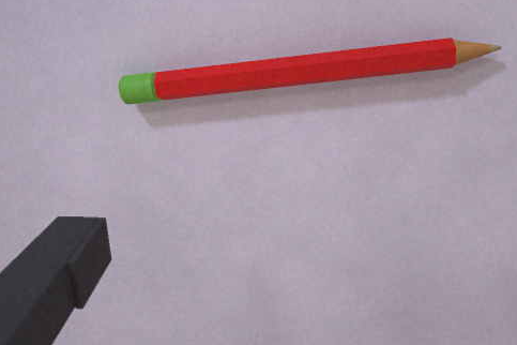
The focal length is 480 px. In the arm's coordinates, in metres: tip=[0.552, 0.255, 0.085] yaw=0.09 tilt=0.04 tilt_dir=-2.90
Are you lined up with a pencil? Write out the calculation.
Pencil: at (300, 70)
Spot straight below the gripper: (325, 107)
Gap right in the image ≈ -0.010 m
Gap up in the image ≈ 0.016 m
Image right, in the arm's axes = (cos(yaw), sin(yaw)) = (cos(0.09), sin(0.09)) = (0.996, 0.090)
Image up, in the arm's axes = (-sin(yaw), cos(yaw)) = (-0.090, 0.996)
Move = gap right × image right + gap up × image up = -0.010 × (0.996, 0.090) + 0.016 × (-0.090, 0.996) = (-0.011, 0.015) m
Target = tip + move = (0.552, 0.255) + (-0.011, 0.015) = (0.541, 0.270) m
Distance to move = √((-0.011)² + 0.015²) = 0.019 m
Lined up (within 0.02 m)? 0.019 < 0.02, so yes
